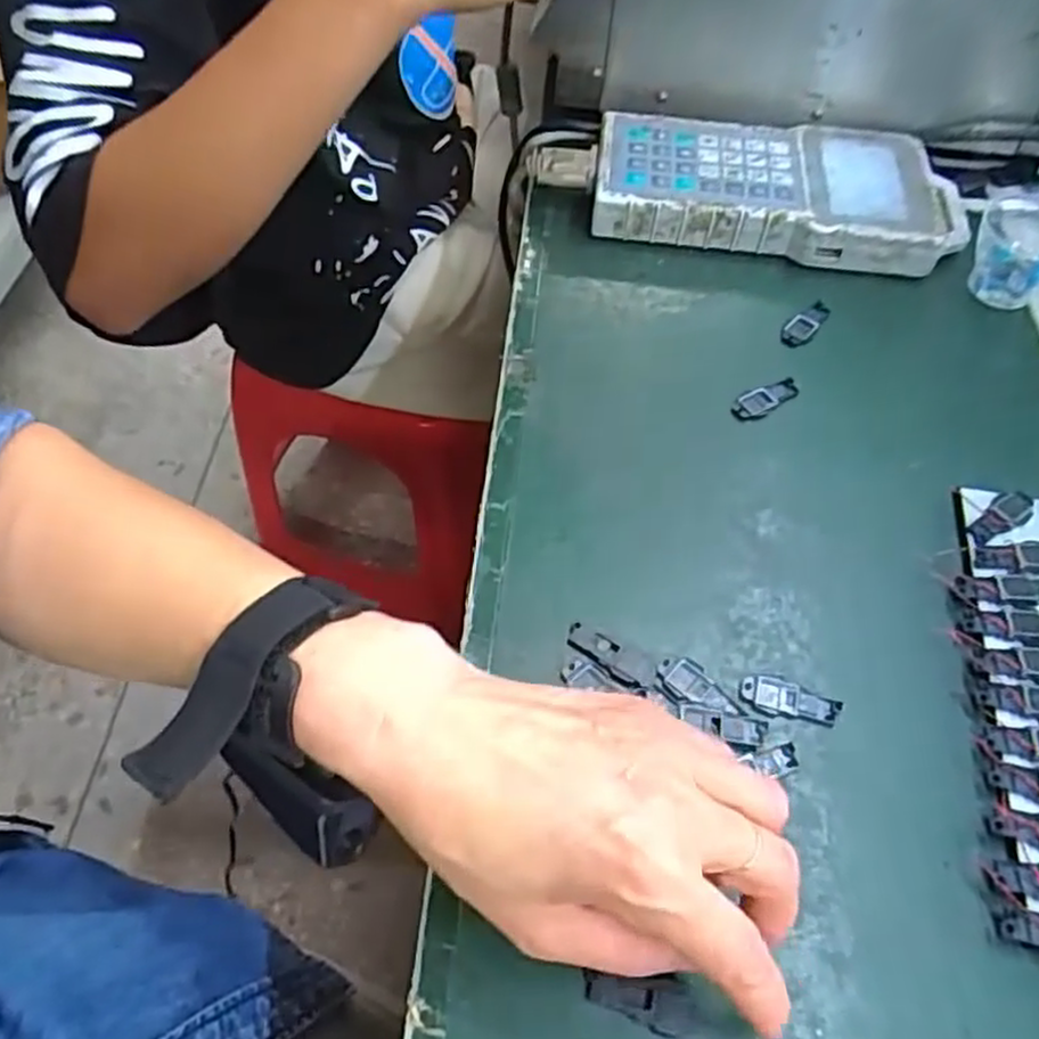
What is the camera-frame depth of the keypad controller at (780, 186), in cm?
51.3
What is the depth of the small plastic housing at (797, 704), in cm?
33.8
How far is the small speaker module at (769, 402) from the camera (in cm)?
43.4
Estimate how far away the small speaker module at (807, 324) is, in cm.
46.7
